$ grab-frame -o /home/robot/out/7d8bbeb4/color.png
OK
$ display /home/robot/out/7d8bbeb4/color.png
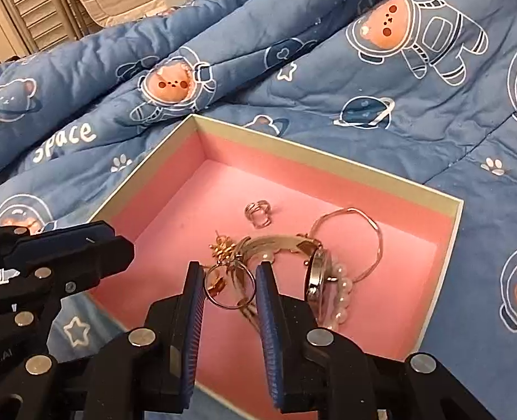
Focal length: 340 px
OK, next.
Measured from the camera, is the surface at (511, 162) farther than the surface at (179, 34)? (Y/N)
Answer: N
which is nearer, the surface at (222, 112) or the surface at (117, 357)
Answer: surface at (117, 357)
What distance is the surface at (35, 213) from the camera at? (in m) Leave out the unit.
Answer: 0.253
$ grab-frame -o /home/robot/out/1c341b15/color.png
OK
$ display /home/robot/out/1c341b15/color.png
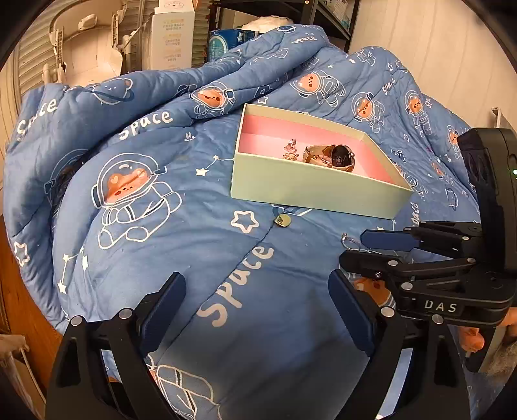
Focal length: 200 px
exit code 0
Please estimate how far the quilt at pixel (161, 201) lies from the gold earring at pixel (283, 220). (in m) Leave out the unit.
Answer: 0.106
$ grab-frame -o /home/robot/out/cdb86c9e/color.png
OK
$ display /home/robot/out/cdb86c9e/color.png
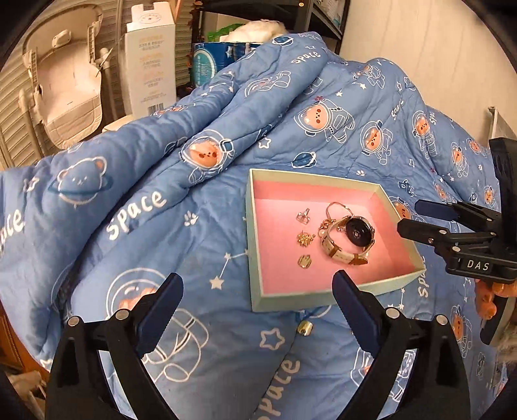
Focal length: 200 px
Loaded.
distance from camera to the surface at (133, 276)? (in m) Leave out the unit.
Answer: 0.144
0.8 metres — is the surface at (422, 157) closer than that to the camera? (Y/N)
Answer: Y
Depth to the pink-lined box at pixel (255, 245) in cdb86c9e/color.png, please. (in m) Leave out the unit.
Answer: 0.162
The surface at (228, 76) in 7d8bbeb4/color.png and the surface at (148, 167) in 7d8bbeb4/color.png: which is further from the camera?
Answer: surface at (228, 76) in 7d8bbeb4/color.png
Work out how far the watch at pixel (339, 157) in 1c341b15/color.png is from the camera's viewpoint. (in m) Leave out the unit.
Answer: 0.234
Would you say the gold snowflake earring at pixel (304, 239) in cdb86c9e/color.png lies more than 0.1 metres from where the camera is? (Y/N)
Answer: Y
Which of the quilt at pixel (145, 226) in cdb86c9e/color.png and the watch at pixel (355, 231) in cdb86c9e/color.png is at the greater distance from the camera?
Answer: watch
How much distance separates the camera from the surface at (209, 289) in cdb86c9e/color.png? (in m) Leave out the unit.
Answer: 0.167
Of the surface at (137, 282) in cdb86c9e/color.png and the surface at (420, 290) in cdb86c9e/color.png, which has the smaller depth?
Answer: surface at (137, 282) in cdb86c9e/color.png
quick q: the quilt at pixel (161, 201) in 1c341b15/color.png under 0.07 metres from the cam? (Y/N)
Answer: N
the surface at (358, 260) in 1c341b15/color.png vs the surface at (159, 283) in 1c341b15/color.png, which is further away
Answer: surface at (358, 260) in 1c341b15/color.png
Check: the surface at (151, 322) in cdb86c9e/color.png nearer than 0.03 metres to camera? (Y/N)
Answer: N
